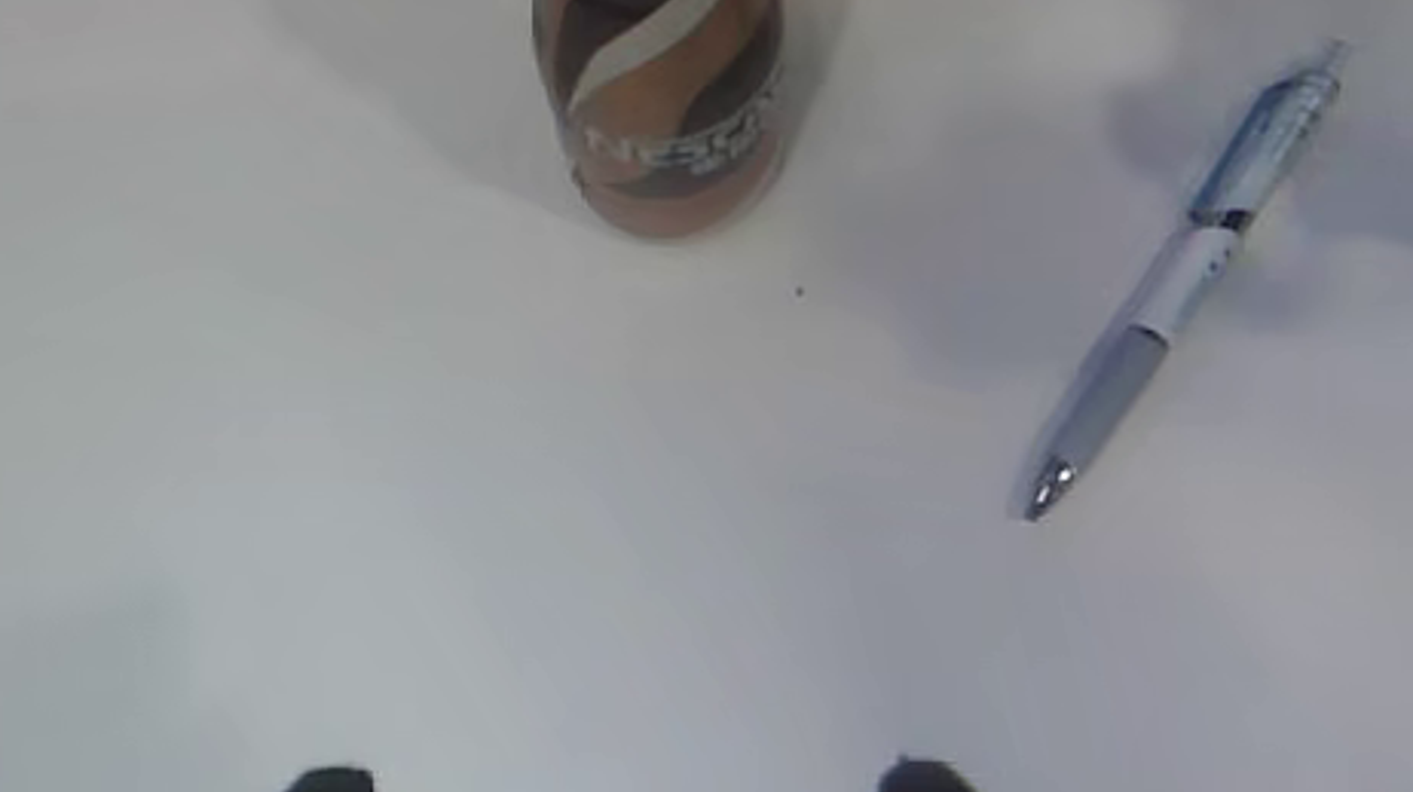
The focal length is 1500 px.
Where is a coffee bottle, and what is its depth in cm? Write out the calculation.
Location: (662, 53)
Edges: (533, 15), (784, 15)
Apparent span = 784 - 533 = 251 px
Actual span ≈ 5.5 cm
Distance from the camera = focal length · actual span / apparent span = 1500 · 5.5 / 251 = 32.9 cm
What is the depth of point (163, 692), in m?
0.39
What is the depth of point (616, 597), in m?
0.39
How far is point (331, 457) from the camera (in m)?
0.40
